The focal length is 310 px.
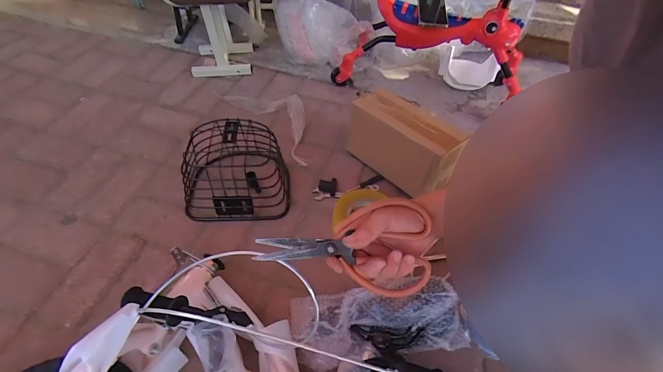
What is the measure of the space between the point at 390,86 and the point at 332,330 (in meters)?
0.785

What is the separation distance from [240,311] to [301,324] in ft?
0.342

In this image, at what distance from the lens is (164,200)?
28.58 inches

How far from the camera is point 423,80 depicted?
1049 mm

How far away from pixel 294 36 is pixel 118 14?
0.789m

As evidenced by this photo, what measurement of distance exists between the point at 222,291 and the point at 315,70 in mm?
789

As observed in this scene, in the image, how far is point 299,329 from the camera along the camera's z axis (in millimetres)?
502

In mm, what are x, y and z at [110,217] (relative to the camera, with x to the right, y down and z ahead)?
(-489, 70, 666)

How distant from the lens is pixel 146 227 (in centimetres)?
66.9

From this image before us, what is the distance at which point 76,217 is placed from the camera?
657 millimetres

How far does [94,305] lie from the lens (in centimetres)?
56.2

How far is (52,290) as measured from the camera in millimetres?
577

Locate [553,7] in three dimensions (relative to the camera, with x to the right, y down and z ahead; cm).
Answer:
(80.1, -64.5, 112.5)

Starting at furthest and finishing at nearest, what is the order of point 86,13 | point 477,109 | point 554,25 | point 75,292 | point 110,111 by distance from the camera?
point 86,13
point 554,25
point 477,109
point 110,111
point 75,292

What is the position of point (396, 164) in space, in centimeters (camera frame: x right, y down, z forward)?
(15.4, -5.0, 72.6)

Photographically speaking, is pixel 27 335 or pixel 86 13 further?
pixel 86 13

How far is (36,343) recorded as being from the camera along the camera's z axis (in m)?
0.515

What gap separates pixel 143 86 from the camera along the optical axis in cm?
91.8

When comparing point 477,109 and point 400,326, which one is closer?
point 400,326

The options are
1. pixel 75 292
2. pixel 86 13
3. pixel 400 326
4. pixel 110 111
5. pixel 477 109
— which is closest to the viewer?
pixel 400 326

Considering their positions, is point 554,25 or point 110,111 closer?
point 110,111

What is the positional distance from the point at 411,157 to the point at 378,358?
0.397 metres

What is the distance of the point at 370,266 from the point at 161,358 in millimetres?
394
